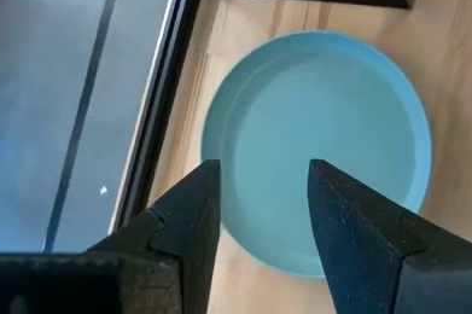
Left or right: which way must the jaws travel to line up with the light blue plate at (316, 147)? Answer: Right
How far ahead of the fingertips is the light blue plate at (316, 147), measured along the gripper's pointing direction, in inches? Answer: Roughly 7.3 inches
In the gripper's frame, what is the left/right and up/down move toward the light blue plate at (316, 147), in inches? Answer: 2.1 inches to the right / 3.1 inches down
